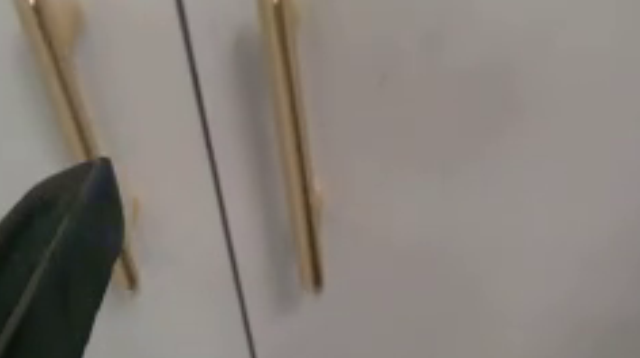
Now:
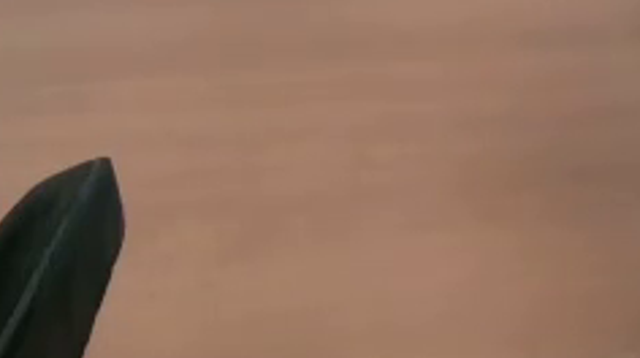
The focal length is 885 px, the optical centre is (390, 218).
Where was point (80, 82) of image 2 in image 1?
out of view
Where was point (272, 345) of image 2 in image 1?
out of view
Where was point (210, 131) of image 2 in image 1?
out of view
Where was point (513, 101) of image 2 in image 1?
out of view
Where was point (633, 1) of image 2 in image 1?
out of view
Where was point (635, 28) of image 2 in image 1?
out of view
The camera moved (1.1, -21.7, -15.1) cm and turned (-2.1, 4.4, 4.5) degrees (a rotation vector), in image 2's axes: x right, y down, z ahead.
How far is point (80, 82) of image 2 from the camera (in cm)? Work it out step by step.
Match in image 1: out of view, so can't triangulate
Depth by eye: about 54.4 cm
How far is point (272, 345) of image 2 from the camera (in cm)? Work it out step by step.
Match in image 1: out of view, so can't triangulate
Depth by eye: about 39.6 cm
